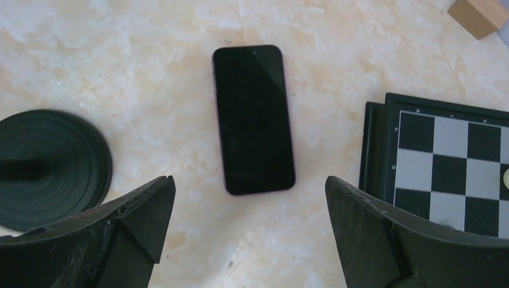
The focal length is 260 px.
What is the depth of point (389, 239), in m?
0.08
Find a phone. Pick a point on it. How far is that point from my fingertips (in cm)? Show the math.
Where the fingertips would meet: pixel (247, 181), depth ≈ 14.9 cm
Phone: pixel (255, 134), depth ≈ 25.6 cm
Ahead = object depth - fingertip depth = 25.6 - 14.9 = 10.7 cm
Right of the fingertips ≈ 0.5 cm
Down from the fingertips ≈ -3.1 cm
Distance = √(ahead² + right² + down²) = √(10.7² + 0.5² + (-3.1)²) = 11.2 cm
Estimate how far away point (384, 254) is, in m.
0.08
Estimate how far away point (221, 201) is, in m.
0.25
